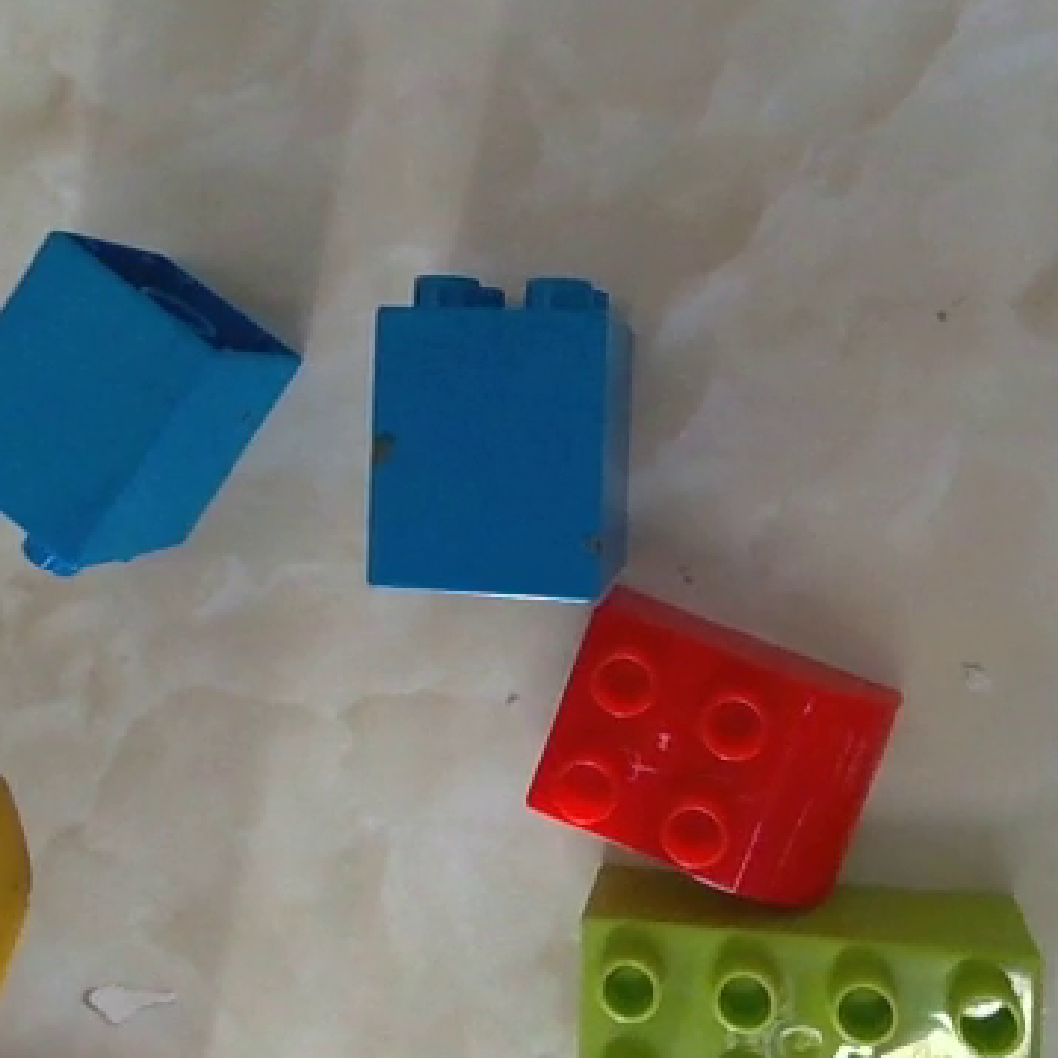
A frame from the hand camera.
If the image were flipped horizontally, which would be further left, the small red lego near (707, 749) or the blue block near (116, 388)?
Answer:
The small red lego.
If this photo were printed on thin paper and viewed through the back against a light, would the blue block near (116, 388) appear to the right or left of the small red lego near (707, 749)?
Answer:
Right.
